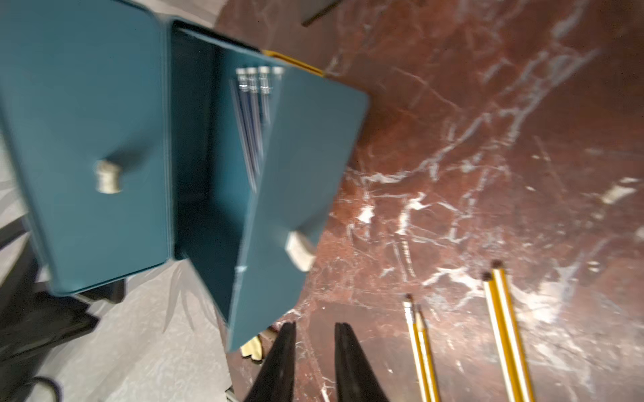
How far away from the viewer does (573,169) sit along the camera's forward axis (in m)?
0.132

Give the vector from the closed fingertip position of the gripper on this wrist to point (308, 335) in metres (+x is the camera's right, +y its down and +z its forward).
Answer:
(-0.011, 0.134, 0.240)

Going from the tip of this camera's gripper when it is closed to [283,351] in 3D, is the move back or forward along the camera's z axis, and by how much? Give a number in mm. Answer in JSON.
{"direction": "back", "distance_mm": 20}

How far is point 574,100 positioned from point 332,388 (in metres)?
0.369

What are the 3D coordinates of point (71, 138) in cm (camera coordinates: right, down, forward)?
(-14.4, -3.5, 13.3)

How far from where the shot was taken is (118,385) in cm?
51.2

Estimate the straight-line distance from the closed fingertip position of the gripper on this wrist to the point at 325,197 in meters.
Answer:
0.080

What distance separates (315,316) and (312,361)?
75mm

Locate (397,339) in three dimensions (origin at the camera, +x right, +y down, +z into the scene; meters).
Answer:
(0.084, 0.130, 0.229)

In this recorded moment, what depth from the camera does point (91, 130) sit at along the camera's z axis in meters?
0.138

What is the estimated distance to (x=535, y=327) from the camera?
0.507 feet

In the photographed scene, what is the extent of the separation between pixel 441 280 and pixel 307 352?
0.244 meters

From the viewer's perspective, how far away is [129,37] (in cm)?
12.9

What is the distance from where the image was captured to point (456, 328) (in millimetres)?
190

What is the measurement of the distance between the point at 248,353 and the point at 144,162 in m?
0.429

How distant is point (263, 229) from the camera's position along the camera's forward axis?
126 millimetres

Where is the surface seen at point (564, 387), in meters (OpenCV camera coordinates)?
(0.164, 0.113, 0.149)

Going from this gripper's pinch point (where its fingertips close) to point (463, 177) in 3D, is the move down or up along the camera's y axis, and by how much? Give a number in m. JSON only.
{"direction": "up", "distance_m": 0.068}

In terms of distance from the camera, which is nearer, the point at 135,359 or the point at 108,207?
the point at 108,207

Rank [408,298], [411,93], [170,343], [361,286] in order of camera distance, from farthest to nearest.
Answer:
1. [170,343]
2. [361,286]
3. [408,298]
4. [411,93]

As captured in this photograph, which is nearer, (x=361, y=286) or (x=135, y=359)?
(x=361, y=286)

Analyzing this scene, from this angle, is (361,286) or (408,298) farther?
(361,286)

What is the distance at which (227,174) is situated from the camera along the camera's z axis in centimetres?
25.7

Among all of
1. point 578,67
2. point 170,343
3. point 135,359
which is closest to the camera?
point 578,67

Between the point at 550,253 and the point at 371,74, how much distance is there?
18.4 centimetres

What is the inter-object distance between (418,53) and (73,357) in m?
0.787

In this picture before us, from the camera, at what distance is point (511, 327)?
0.523ft
